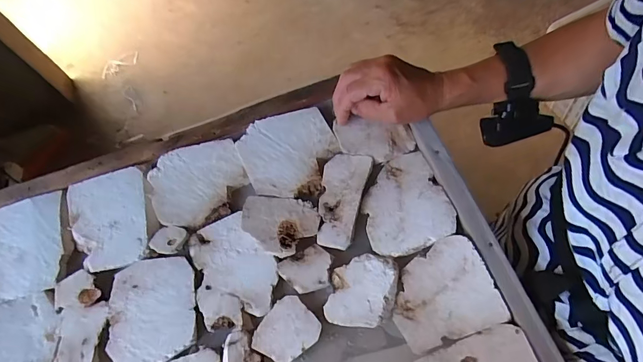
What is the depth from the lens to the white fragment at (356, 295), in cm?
38.1
